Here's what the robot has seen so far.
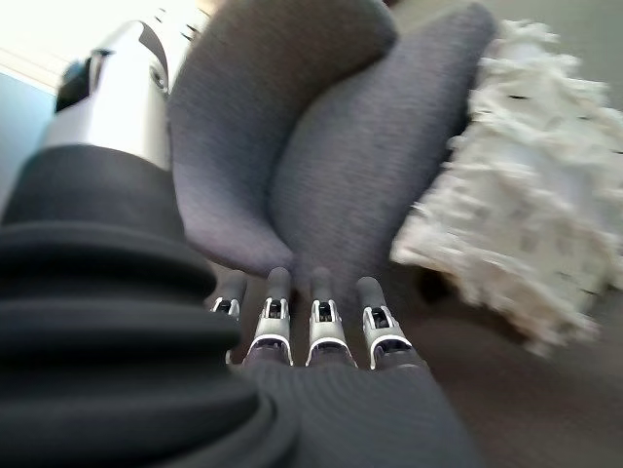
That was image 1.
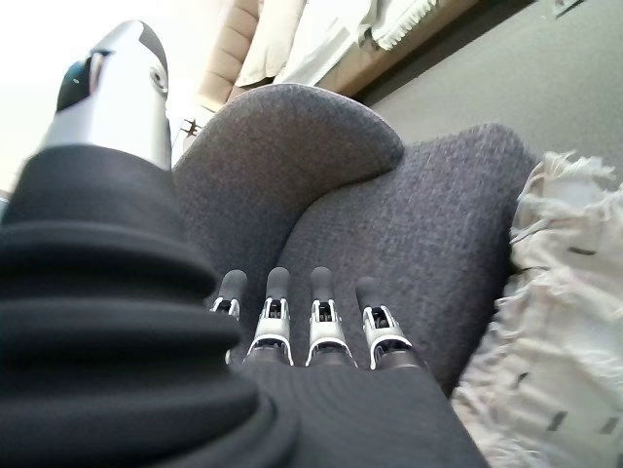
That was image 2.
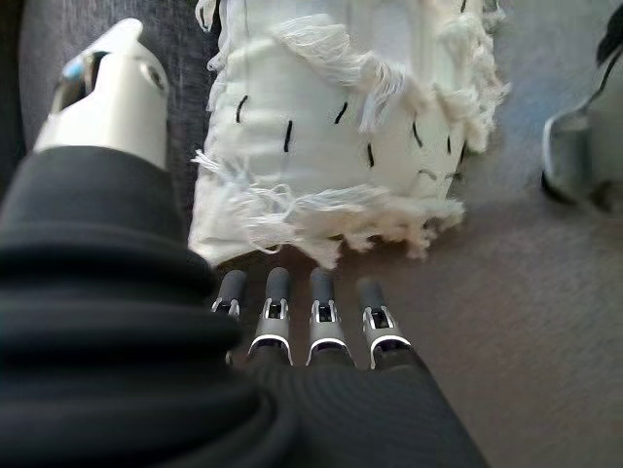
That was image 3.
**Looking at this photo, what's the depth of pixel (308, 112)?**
21.3cm

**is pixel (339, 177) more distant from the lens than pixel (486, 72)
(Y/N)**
N

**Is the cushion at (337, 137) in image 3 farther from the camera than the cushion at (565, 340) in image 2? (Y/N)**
N

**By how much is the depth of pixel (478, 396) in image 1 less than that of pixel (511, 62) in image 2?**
23.4cm

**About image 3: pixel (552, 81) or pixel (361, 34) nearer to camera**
pixel (361, 34)

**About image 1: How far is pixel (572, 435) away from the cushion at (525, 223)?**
41.8cm

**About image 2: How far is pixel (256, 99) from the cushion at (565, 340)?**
62.8cm

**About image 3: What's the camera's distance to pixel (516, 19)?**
35.5cm

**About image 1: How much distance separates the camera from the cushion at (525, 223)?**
39.0cm

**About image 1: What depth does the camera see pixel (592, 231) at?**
40.0cm

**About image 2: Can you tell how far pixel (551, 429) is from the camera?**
28.5cm

